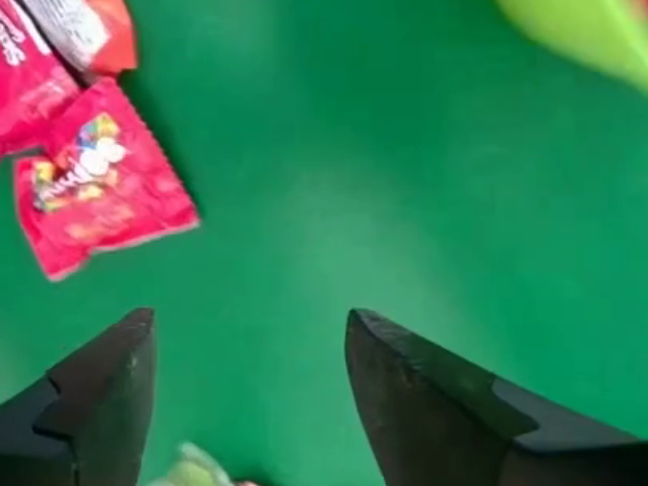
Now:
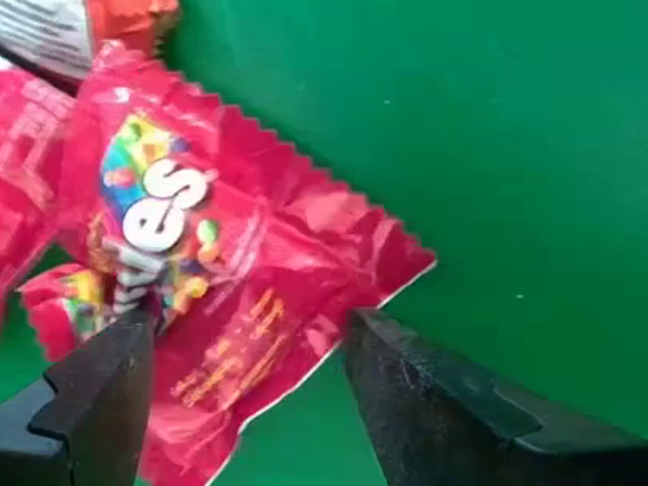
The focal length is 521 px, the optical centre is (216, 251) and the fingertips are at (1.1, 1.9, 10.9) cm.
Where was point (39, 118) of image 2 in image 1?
[56, 88]
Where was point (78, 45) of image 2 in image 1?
[84, 54]
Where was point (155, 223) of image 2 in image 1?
[96, 162]
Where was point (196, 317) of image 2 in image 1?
[90, 204]
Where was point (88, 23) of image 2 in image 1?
[94, 59]
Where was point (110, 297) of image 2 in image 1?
[56, 178]
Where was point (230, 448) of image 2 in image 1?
[81, 259]
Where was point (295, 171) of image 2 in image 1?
[159, 162]
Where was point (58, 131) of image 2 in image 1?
[64, 99]
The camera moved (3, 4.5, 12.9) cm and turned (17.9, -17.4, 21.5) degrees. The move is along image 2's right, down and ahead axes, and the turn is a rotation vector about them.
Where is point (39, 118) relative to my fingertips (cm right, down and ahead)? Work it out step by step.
Match in image 1: (56, 88)
Lens distortion: small
Without the rotation = (56, 88) rotated by (-17.9, 17.4, -21.5) degrees = (204, 292)
Parallax in y = 292 - 118 = 174 px
Pixels from centre = 292 - 251 = 41 px
Depth = (focal length · move down - pixels from centre · move ahead) / parallax = (521 · 4.5 - 41 · 12.9) / 174 = (2344.5 - 528.9) / 174 = 1815.6 / 174 = 10.4 cm
Right of the camera = (x - centre x) · depth / focal length = (39 - 216) · 10.4 / 521 = -3.5 cm
Down from the camera = (y - centre y) · depth / focal length = (118 - 251) · 10.4 / 521 = -2.7 cm
Offset = (right, down, depth) - fingertips = (-3.5, -2.7, 10.4) - (1.1, 1.9, 10.9) = (-4.6, -4.6, -0.5) cm
Between the fingers? no
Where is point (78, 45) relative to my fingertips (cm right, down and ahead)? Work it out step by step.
Match in image 1: (84, 54)
Lens distortion: small
Without the rotation = (84, 54) rotated by (-17.9, 17.4, -21.5) degrees = (217, 255)
Parallax in y = 255 - 45 = 210 px
Pixels from centre = 255 - 251 = 4 px
Depth = (focal length · move down - pixels from centre · move ahead) / parallax = (521 · 4.5 - 4 · 12.9) / 210 = (2344.5 - 51.6) / 210 = 2292.9 / 210 = 10.9 cm
Right of the camera = (x - centre x) · depth / focal length = (78 - 216) · 10.9 / 521 = -2.9 cm
Down from the camera = (y - centre y) · depth / focal length = (45 - 251) · 10.9 / 521 = -4.3 cm
Offset = (right, down, depth) - fingertips = (-2.9, -4.3, 10.9) - (1.1, 1.9, 10.9) = (-4.0, -6.2, 0.0) cm
Between the fingers? no
